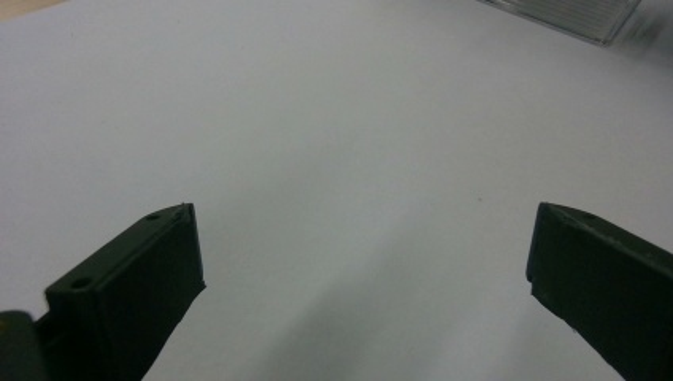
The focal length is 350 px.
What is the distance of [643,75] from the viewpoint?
0.27 metres

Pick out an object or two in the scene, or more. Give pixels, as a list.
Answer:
- clear tray (572,13)

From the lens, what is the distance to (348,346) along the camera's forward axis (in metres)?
0.14

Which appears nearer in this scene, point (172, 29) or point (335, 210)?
point (335, 210)

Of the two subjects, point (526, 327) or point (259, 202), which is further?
point (259, 202)

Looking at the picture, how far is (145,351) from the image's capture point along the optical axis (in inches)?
2.61

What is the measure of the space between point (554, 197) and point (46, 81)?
32.5cm

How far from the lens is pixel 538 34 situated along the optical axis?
29.3 cm

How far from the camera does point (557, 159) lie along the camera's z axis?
21.0cm

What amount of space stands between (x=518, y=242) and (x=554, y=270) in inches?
3.94

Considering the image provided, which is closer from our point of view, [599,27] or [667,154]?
[667,154]

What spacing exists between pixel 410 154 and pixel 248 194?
96 millimetres

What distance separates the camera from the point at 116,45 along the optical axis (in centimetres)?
25.4

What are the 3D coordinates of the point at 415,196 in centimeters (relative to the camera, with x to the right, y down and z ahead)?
(4.3, 0.3, 18.8)

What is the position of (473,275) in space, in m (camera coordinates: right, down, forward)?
(0.065, 0.040, 0.162)

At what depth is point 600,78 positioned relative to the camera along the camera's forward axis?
0.26 metres

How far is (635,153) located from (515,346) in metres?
0.16

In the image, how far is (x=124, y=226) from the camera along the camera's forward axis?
16.6 centimetres
